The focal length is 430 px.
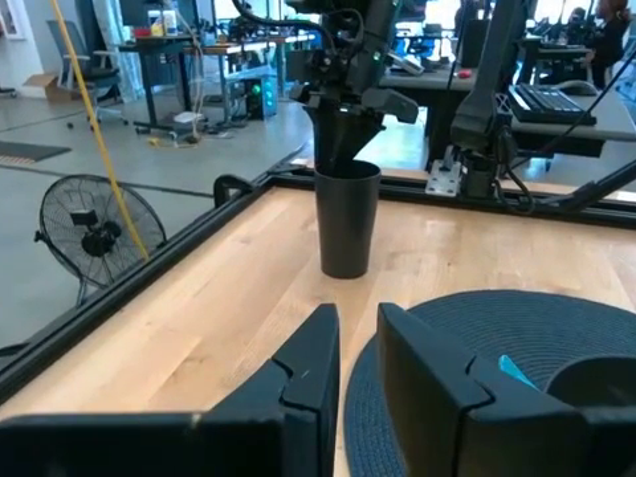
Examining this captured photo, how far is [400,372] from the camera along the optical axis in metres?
0.085

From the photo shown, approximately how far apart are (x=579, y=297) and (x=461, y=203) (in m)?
0.266

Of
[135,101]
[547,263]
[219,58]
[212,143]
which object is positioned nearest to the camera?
[547,263]

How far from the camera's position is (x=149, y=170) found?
3.708 meters

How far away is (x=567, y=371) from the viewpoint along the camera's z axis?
0.282 meters

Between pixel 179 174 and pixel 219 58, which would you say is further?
pixel 219 58

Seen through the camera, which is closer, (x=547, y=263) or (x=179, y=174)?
(x=547, y=263)

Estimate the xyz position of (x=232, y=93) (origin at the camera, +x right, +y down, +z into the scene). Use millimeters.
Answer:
(-1025, -1736, 5135)

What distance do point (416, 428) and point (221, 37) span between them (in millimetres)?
5440

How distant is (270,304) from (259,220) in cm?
22.5

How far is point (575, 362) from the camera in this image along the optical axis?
285 mm

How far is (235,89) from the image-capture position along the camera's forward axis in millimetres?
5156

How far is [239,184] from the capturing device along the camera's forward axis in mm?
749

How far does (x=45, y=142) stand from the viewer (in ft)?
14.347

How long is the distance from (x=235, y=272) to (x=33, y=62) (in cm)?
676.0

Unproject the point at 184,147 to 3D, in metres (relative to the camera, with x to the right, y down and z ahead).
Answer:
(-1.333, -0.906, 4.279)

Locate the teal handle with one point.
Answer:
(518, 371)

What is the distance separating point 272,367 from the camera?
0.235 feet
